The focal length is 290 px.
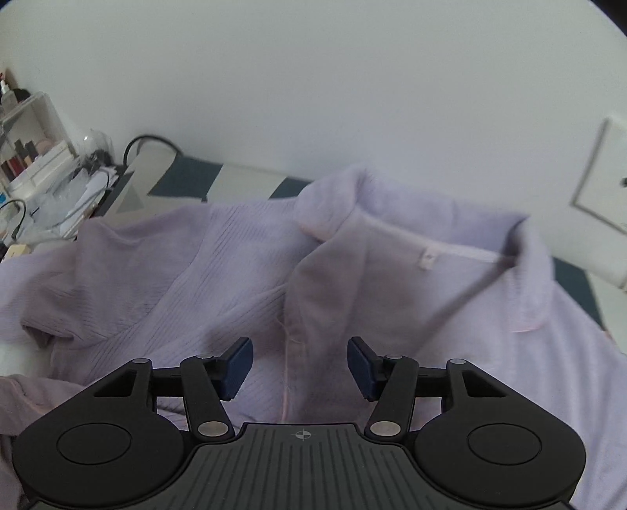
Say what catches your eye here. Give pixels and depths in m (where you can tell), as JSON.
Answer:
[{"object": "collar", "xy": [392, 220], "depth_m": 0.246}, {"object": "wall socket plate", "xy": [604, 196]}]

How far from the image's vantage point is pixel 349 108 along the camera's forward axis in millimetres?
237

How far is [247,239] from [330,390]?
0.145 meters

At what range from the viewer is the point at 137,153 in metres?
0.409

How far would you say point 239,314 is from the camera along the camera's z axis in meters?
0.201

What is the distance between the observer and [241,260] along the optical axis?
9.41 inches

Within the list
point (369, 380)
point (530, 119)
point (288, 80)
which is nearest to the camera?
point (369, 380)

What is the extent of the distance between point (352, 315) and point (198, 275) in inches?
5.06

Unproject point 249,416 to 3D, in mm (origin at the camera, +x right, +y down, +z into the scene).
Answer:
(-31, 88, 161)

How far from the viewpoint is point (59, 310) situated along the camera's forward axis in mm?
208

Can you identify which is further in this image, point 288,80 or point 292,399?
point 288,80

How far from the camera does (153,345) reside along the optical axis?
0.188m

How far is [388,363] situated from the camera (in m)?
0.094

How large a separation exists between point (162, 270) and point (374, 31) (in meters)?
0.271

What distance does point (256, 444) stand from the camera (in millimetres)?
54

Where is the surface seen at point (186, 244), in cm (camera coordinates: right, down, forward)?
(-10.6, -2.4, 26.0)

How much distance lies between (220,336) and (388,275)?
128 mm

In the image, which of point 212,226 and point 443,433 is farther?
point 212,226
